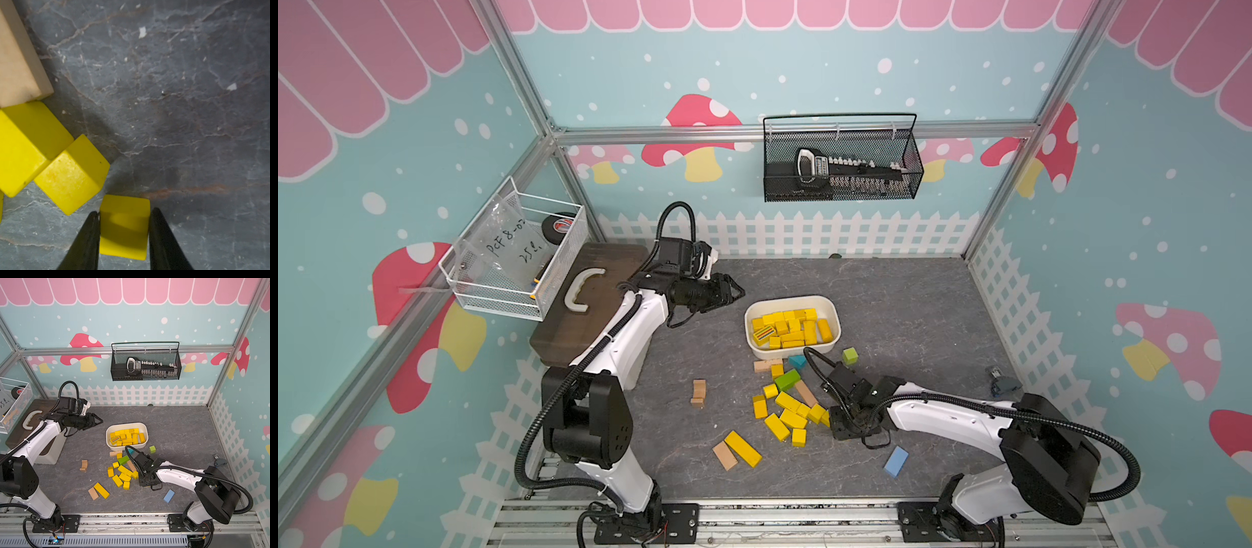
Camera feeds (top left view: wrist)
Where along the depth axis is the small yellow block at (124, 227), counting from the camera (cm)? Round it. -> 9
